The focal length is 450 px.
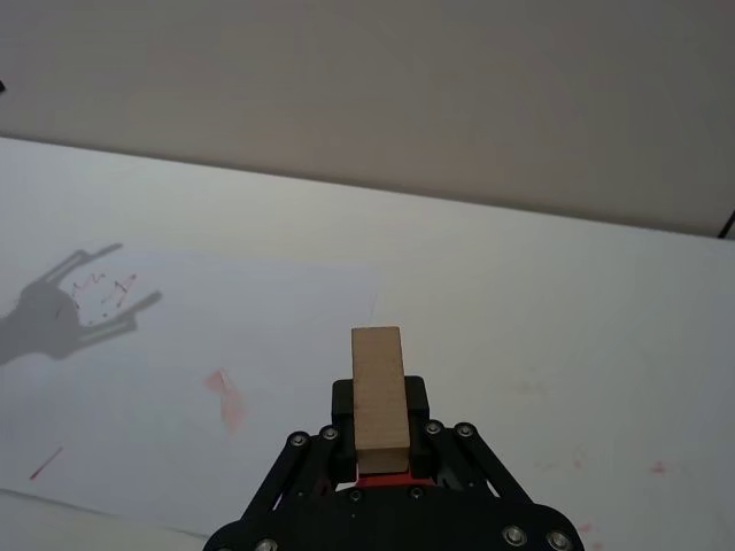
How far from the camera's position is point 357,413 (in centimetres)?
15.0

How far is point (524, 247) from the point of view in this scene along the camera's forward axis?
37.2cm

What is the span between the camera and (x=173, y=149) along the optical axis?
18.75 inches

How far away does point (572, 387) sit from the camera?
0.930ft

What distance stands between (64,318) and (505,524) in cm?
35.1

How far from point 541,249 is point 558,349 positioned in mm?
98

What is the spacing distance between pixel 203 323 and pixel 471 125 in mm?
269

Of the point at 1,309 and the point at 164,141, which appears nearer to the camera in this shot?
the point at 1,309

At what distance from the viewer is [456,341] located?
0.311m

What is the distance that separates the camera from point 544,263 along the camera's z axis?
1.175ft

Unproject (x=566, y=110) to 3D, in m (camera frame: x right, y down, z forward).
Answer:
(0.156, -0.131, 0.356)

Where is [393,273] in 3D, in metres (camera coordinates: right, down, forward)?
(0.018, -0.001, 0.355)

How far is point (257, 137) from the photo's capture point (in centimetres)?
44.3

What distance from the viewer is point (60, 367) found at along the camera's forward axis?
308 mm

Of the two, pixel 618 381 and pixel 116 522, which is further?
pixel 618 381

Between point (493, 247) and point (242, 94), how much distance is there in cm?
26.6

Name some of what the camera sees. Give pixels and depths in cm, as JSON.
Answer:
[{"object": "stamp", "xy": [379, 392], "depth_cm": 15.4}]

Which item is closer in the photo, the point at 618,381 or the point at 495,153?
the point at 618,381
